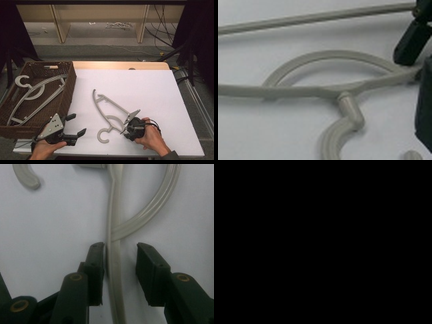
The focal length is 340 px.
Input: Check whether pixel (298, 30) lies at a greater depth than pixel (267, 83).
Output: yes
Input: Guess how far pixel (346, 82) is from the lens. Answer in inches. Just the number.
Output: 11.5
Input: Distance, pixel (321, 101) to pixel (303, 39) (inches)? Just the number.
Output: 3.3
Input: Camera-to-pixel (248, 155) range (inches)? Just the number.
Output: 8.8
Input: Checking: how far is pixel (303, 39) from my camera right now (inches)? Just the number.
Output: 13.1
Input: depth from camera for pixel (321, 101)
Answer in inches. Just the number.
Output: 10.7
